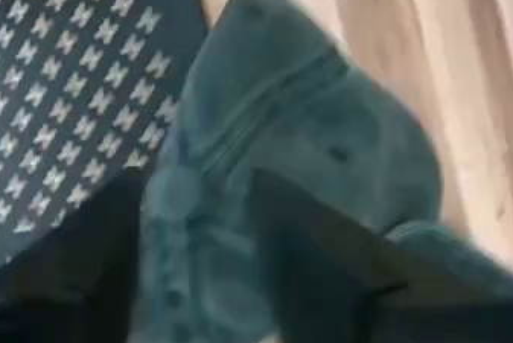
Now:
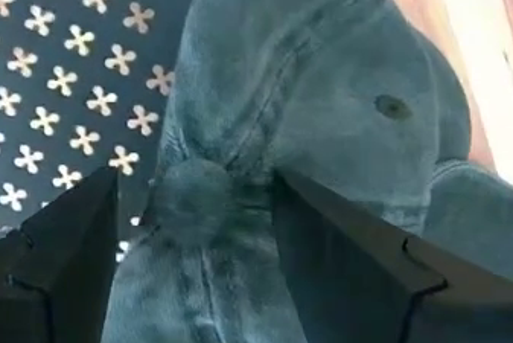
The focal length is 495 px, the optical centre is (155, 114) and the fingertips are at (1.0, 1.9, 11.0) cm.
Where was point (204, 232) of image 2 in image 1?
[181, 216]
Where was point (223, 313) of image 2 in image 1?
[189, 280]
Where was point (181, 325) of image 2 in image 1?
[157, 282]
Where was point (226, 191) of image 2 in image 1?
[199, 191]
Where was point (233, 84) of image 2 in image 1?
[215, 116]
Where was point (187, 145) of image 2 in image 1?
[178, 155]
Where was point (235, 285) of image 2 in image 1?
[199, 262]
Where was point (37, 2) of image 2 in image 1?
[90, 46]
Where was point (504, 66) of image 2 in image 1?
[482, 148]
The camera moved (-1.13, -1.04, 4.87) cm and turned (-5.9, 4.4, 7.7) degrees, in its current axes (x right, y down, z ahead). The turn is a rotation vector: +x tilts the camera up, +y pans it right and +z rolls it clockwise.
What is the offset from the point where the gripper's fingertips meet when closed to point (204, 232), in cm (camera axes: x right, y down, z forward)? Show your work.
In image 1: (181, 216)
Lens distortion: small
Corrected for the turn = (181, 216) rotated by (5.9, -4.4, -7.7) degrees = (153, 162)
Parallax in y = 162 - 232 = -70 px
Pixels from centre = 162 - 114 = 48 px
Depth = (focal length * move down - pixels from centre * move ahead) / parallax = (495 * (-1.04) - 48 * 4.87) / (-70) = (-514.8 - 233.76) / (-70) = -748.56 / (-70) = 10.7 cm
Right of the camera = (x - centre x) * depth / focal length = (204 - 155) * 10.7 / 495 = 1.1 cm
Down from the camera = (y - centre y) * depth / focal length = (232 - 114) * 10.7 / 495 = 2.6 cm
Offset = (right, down, depth) - fingertips = (1.1, 2.6, 10.7) - (1.0, 1.9, 11.0) = (0.1, 0.7, -0.3) cm
Would closing now pinch that exact spot? yes
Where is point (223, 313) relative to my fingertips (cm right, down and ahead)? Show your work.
In image 1: (189, 280)
Lens distortion: small
Corrected for the turn = (189, 280) rotated by (5.9, -4.4, -7.7) degrees = (168, 221)
Parallax in y = 221 - 313 = -92 px
Pixels from centre = 221 - 114 = 107 px
Depth = (focal length * move down - pixels from centre * move ahead) / parallax = (495 * (-1.04) - 107 * 4.87) / (-92) = (-514.8 - 521.09) / (-92) = -1035.89 / (-92) = 11.3 cm
Right of the camera = (x - centre x) * depth / focal length = (223 - 155) * 11.3 / 495 = 1.6 cm
Down from the camera = (y - centre y) * depth / focal length = (313 - 114) * 11.3 / 495 = 4.5 cm
Offset = (right, down, depth) - fingertips = (1.6, 4.5, 11.3) - (1.0, 1.9, 11.0) = (0.6, 2.6, 0.3) cm
Would closing now pinch that exact spot? no
